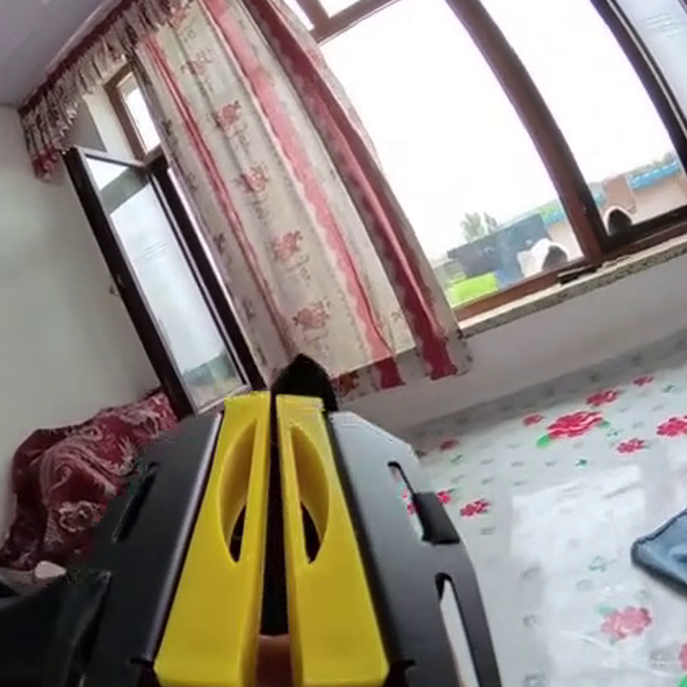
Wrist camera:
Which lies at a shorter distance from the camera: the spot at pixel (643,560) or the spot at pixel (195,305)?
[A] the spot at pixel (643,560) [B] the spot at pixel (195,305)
A
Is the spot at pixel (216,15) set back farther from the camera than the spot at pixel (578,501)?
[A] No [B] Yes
B
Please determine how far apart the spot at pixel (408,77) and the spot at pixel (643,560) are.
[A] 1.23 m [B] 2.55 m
B
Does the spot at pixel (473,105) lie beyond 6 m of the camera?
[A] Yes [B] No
B
